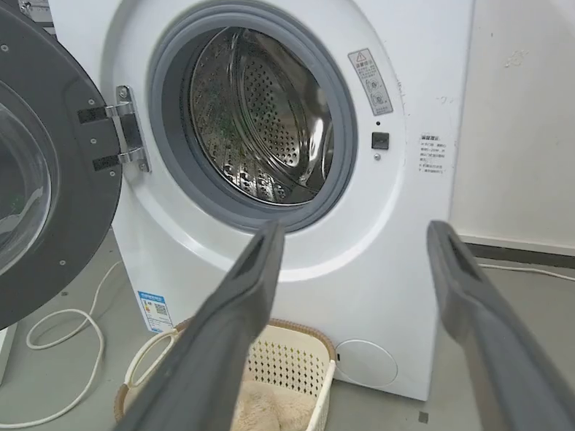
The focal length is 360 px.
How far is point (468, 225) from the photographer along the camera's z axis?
958mm

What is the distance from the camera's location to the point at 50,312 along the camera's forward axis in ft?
3.27

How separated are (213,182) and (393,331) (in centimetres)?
40.6

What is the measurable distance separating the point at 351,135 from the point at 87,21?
0.42m

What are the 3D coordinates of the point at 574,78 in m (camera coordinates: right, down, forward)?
(0.643, -0.312, 0.703)

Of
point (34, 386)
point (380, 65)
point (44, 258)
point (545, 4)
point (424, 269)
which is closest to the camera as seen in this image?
point (380, 65)

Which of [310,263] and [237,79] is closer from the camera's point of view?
[310,263]

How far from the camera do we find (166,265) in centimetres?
71.4

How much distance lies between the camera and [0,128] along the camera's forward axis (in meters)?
0.45

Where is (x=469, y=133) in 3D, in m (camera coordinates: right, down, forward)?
(0.458, -0.210, 0.847)

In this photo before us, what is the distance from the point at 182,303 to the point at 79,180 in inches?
11.84

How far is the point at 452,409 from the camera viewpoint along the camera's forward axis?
1.991 feet

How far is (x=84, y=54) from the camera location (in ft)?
1.91

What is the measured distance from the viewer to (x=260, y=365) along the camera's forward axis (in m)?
0.69

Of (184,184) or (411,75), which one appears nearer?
(411,75)

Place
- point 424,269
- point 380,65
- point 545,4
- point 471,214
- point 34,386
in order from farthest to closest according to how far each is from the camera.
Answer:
1. point 471,214
2. point 34,386
3. point 545,4
4. point 424,269
5. point 380,65

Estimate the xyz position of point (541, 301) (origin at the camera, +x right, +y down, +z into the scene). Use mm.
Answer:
(631, 218, 806)

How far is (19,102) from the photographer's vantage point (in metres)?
0.48

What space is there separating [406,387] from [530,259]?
0.59m

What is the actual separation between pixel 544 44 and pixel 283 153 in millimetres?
655

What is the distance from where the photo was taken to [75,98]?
54.1 centimetres

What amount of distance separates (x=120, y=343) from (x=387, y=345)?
61.3 centimetres
